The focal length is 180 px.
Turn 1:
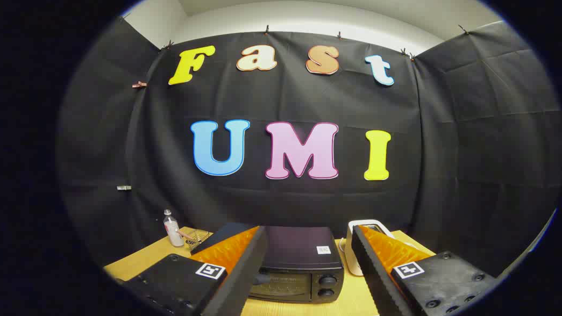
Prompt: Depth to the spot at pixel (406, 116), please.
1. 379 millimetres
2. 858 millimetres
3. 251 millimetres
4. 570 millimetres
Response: 2. 858 millimetres

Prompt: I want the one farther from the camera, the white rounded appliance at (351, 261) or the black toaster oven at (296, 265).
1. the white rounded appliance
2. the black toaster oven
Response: 1. the white rounded appliance

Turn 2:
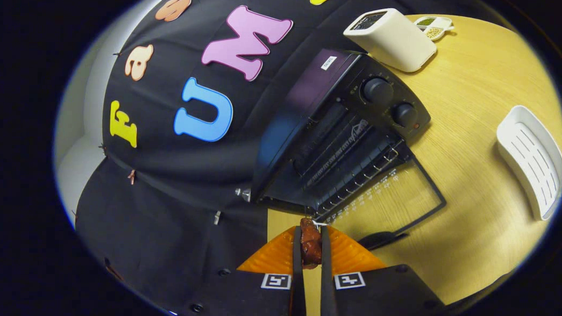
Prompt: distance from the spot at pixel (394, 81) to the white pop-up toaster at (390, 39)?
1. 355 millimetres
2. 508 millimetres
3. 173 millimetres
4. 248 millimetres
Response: 3. 173 millimetres

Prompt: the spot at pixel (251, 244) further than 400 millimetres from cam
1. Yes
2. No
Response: 1. Yes

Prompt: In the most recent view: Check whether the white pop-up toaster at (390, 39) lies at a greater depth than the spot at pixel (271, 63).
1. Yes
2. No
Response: 2. No

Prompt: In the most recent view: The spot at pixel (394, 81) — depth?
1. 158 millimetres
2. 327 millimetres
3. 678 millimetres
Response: 1. 158 millimetres

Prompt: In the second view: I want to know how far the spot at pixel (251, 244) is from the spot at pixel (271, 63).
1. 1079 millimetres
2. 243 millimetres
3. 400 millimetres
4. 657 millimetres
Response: 1. 1079 millimetres

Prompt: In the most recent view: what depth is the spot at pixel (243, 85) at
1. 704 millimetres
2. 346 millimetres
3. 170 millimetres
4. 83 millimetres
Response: 1. 704 millimetres

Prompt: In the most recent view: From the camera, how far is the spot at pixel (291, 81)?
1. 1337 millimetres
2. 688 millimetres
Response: 2. 688 millimetres

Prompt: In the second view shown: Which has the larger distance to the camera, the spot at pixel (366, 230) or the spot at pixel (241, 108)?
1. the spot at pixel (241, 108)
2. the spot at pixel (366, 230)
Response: 1. the spot at pixel (241, 108)

